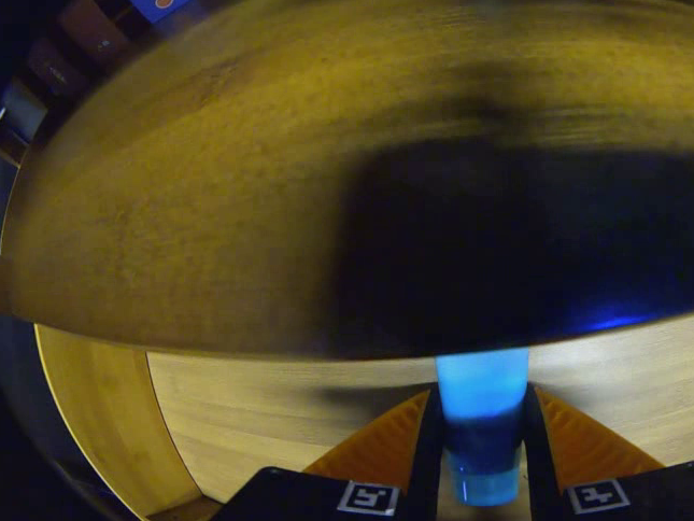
A straight line from the surface at (436, 122) to the surface at (283, 463) would be 20.7 centimetres long.
Looking at the surface at (283, 463) and the surface at (690, 403), the camera sits closer to the surface at (690, 403).
Looking through the camera, the surface at (615, 19) is about 3.5 centimetres away.
The Euclidean distance from the surface at (690, 403) to the surface at (598, 395) measures 5.2 centimetres.
